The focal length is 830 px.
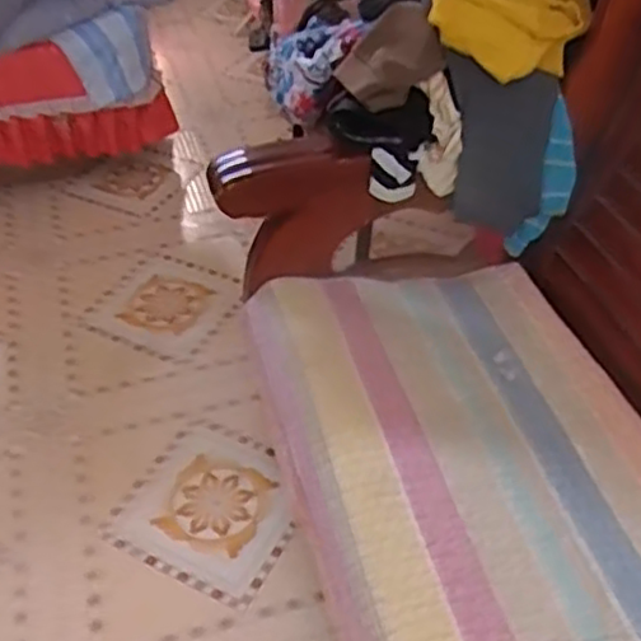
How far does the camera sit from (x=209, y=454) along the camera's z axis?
5.209ft

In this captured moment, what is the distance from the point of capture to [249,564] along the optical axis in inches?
56.25

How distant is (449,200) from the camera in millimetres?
1406

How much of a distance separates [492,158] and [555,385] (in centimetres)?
38.5

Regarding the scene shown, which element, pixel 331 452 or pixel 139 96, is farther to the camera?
pixel 139 96

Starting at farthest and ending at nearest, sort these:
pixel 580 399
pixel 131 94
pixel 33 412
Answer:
pixel 131 94
pixel 33 412
pixel 580 399

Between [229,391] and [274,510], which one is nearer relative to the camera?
[274,510]

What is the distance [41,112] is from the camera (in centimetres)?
218.3

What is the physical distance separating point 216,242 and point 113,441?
0.68 meters

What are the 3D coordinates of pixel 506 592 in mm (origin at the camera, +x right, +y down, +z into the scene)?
(228, 333, 1038)

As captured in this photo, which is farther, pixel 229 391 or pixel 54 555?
pixel 229 391

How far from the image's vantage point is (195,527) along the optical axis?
1.48 metres

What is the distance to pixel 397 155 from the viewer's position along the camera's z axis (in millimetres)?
1360

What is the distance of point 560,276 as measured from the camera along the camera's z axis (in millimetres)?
1443

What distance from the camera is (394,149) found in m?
1.36

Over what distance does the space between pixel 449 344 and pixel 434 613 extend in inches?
19.77

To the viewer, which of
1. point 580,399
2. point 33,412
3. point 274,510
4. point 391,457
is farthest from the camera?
point 33,412

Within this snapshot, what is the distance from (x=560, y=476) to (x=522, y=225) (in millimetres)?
450

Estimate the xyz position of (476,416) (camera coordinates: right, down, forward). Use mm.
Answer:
(235, 144, 1266)

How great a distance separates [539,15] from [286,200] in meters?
0.50

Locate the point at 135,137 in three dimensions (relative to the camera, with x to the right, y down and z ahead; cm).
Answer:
(-52.3, -51.6, 231.7)

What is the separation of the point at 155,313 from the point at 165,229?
14.77 inches

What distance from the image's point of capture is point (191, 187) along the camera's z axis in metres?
2.34
